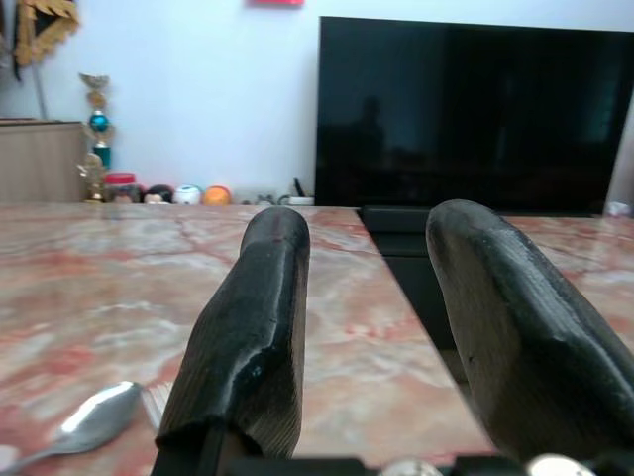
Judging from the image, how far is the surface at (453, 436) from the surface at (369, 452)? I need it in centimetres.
~6.3 centimetres.
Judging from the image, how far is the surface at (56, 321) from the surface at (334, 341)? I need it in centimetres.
~28.9 centimetres.
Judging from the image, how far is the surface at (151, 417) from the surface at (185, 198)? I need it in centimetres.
~120.3 centimetres.
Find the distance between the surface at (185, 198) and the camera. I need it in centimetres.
~140.8 centimetres.
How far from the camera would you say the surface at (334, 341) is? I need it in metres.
~0.392 metres.
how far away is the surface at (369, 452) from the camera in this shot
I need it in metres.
~0.264 metres.
